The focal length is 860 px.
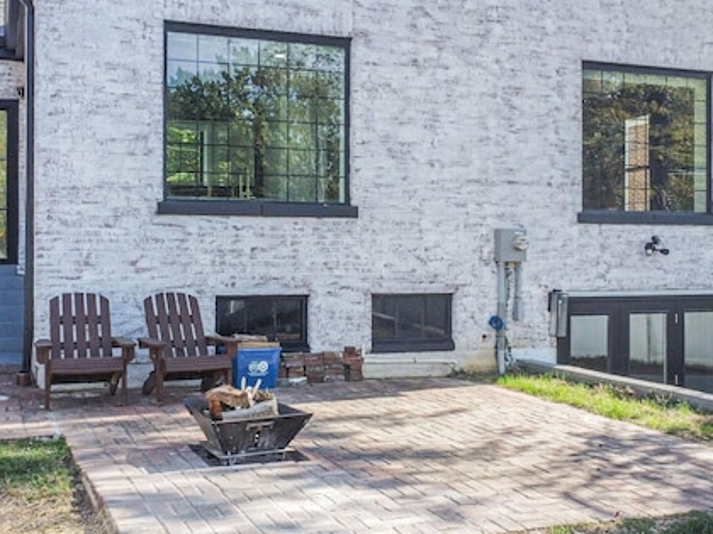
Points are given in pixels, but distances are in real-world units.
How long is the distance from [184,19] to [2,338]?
436 centimetres

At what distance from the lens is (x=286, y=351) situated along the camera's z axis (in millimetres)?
8943

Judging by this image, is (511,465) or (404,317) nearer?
(511,465)

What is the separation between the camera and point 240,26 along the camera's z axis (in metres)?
8.74

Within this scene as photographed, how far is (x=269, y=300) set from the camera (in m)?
8.96

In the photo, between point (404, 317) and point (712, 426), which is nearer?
point (712, 426)

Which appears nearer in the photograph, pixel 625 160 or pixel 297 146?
pixel 297 146

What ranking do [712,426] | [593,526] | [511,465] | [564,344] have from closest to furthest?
1. [593,526]
2. [511,465]
3. [712,426]
4. [564,344]

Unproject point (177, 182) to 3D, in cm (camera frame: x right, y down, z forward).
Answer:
(-181, -86, 859)

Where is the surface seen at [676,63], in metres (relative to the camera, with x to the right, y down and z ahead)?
(3.98, -2.54, 10.89)

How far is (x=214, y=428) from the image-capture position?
17.2 feet

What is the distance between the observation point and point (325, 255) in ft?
29.9

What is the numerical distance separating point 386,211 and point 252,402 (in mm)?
4332

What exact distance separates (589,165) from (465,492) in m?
6.50

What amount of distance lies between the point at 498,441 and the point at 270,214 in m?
3.64

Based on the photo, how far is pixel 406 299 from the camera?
9.57 m

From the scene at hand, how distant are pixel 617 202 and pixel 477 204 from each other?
2.02m

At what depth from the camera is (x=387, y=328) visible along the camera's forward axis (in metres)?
9.46

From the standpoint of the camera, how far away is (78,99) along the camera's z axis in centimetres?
807

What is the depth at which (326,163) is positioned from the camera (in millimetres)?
9267

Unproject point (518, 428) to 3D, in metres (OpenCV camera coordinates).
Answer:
(1.27, 1.27, 6.85)

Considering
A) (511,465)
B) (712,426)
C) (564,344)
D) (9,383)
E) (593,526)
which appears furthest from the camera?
(564,344)

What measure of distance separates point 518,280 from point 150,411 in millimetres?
4659
